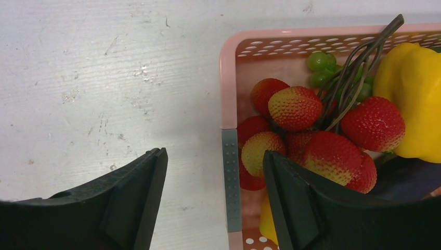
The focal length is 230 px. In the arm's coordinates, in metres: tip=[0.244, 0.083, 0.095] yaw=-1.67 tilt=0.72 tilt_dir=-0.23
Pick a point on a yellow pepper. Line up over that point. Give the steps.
Yellow pepper: pixel (413, 88)
Where the gripper would land: (205, 128)
Offset right in the picture ≈ 0.142 m
Offset up in the picture ≈ 0.041 m
Picture right, in the arm's axes = (cos(yaw), sin(yaw)) = (cos(-1.67), sin(-1.67)) = (-0.099, -0.995)
Picture up, in the arm's axes = (-sin(yaw), cos(yaw)) = (0.995, -0.099)
Move = offset right * picture right + offset up * picture up = 0.142 * (-0.099, -0.995) + 0.041 * (0.995, -0.099) = (0.027, -0.145) m
New position = tip + move = (0.244, 0.083) + (0.027, -0.145) = (0.271, -0.062) m
Length of the move = sqrt(0.027^2 + (-0.145)^2) = 0.147 m
Lined up already (within 0.02 m)? 0.147 >= 0.02, so no
